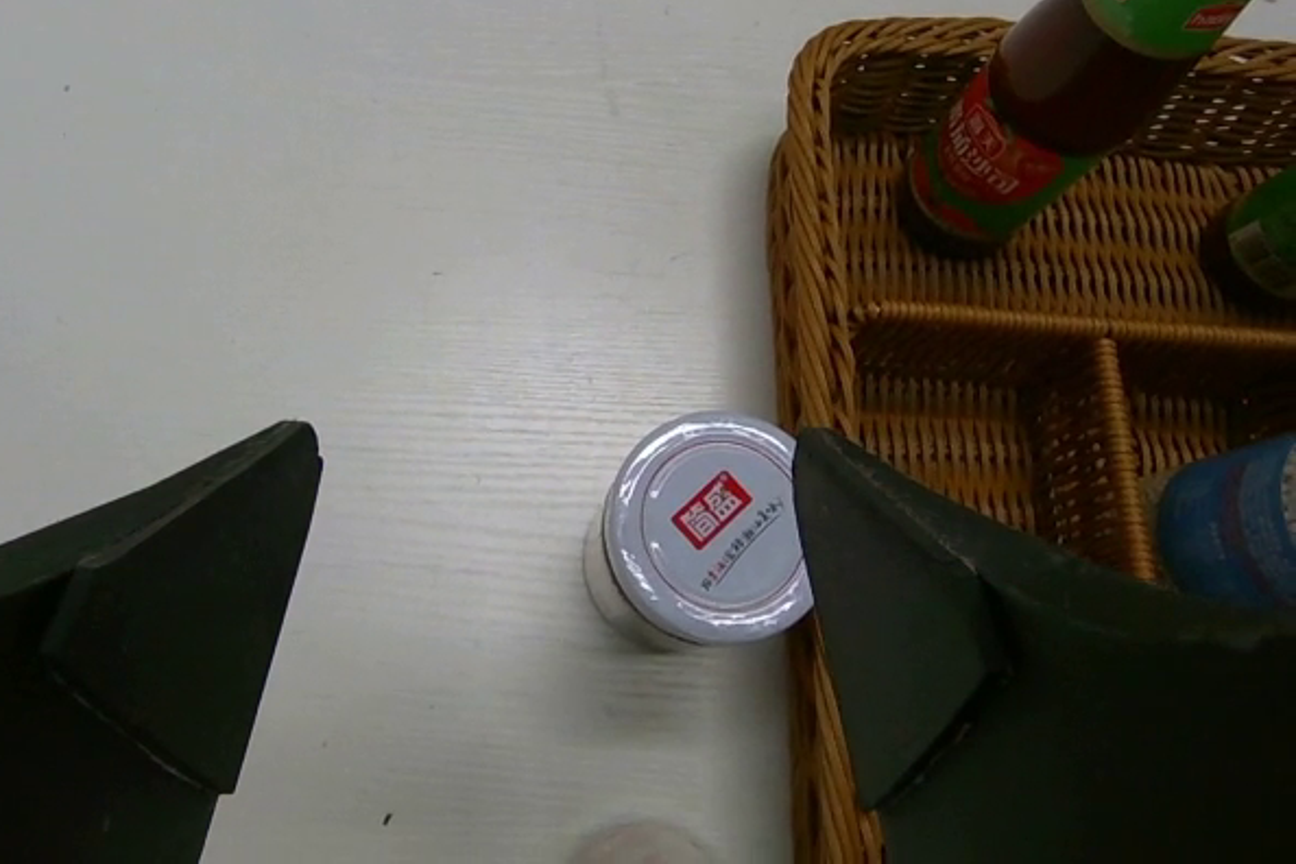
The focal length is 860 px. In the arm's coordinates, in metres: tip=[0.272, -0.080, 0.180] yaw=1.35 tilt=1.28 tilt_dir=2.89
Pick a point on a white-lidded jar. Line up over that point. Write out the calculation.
White-lidded jar: at (692, 553)
Spot straight below the gripper: (518, 578)
Offset right in the picture ≈ 0.042 m
Offset up in the picture ≈ -0.005 m, after correcting for the viewing angle (in raw pixels, the point is above the landing spot)
Picture right, in the arm's axes = (cos(yaw), sin(yaw)) = (cos(1.35), sin(1.35)) = (0.219, 0.976)
Picture up, in the arm's axes = (-sin(yaw), cos(yaw)) = (-0.976, 0.219)
Move = offset right × picture right + offset up × picture up = 0.042 × (0.219, 0.976) + (-0.005) × (-0.976, 0.219) = (0.014, 0.040) m
Goal = tip + move = (0.272, -0.080) + (0.014, 0.040) = (0.286, -0.040) m
Length of the move = √(0.014² + 0.040²) = 0.042 m
Already lined up (within 0.02 m)? 0.042 ≥ 0.02, so no
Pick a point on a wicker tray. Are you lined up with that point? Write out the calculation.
Wicker tray: at (1037, 378)
Spot straight below the gripper: (518, 578)
Offset right in the picture ≈ 0.192 m
Offset up in the picture ≈ 0.073 m
Picture right, in the arm's axes = (cos(yaw), sin(yaw)) = (cos(1.35), sin(1.35)) = (0.219, 0.976)
Picture up, in the arm's axes = (-sin(yaw), cos(yaw)) = (-0.976, 0.219)
Move = offset right × picture right + offset up × picture up = 0.192 × (0.219, 0.976) + 0.073 × (-0.976, 0.219) = (-0.029, 0.203) m
Goal = tip + move = (0.272, -0.080) + (-0.029, 0.203) = (0.243, 0.123) m
Length of the move = √((-0.029)² + 0.203²) = 0.205 m
Lined up (within 0.02 m)? 0.205 ≥ 0.02, so no
